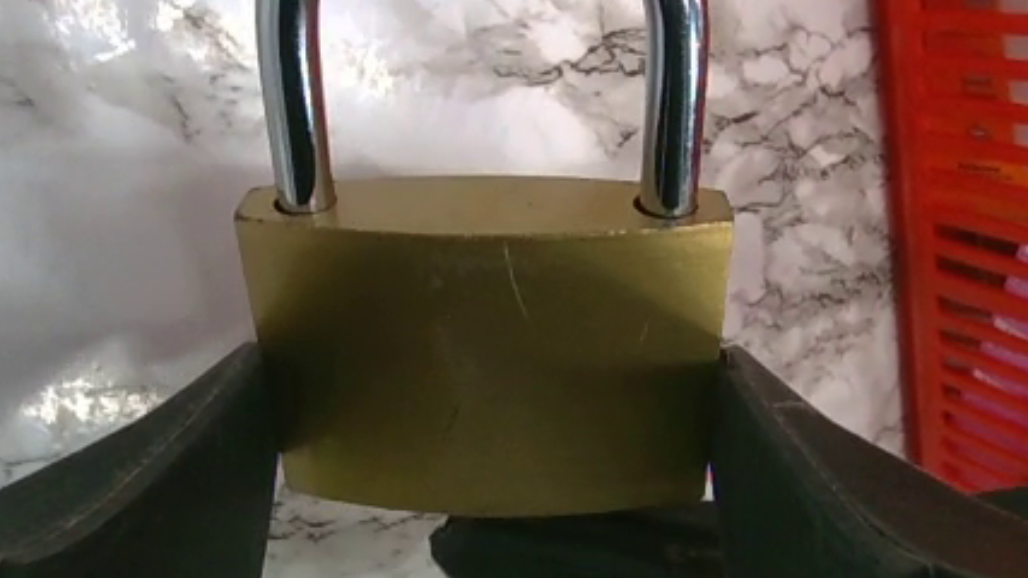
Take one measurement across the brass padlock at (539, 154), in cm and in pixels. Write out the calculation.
Actual size ~ 5.5 cm
Endpoints: (273, 154), (699, 154)
Size in pixels = 699 - 273 = 426 px
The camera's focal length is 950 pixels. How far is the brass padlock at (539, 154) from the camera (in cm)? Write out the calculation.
Distance = focal length * actual size / size in pixels = 950 * 5.5 / 426 = 12.3 cm
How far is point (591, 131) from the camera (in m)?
0.230
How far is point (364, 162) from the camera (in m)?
0.187
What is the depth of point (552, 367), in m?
0.129
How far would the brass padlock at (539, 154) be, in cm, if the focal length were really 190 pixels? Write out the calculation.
Distance = focal length * actual size / size in pixels = 190 * 5.5 / 426 = 2.5 cm
